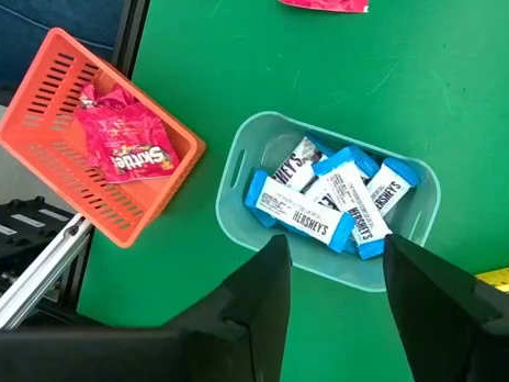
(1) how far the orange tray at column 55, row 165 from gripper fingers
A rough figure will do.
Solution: That's about 0.31 m.
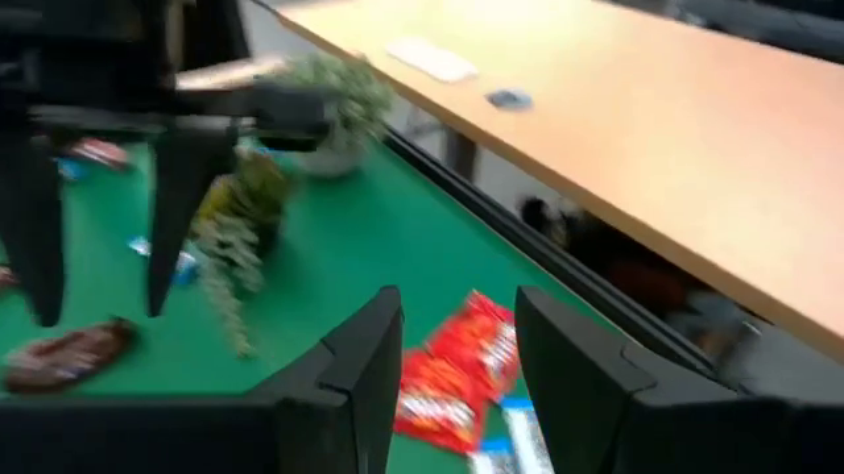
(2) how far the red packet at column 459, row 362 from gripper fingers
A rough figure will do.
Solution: That's about 0.25 m.
